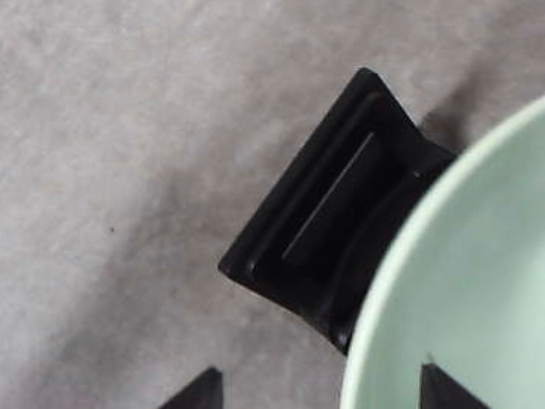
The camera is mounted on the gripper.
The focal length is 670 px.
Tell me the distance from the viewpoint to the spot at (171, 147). Around 46.0 centimeters.
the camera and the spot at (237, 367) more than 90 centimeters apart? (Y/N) N.
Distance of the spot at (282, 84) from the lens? Around 43.5 centimeters.
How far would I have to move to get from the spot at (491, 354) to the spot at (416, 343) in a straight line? Around 3.6 centimeters.
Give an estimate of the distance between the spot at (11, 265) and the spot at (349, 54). Around 27.8 centimeters.
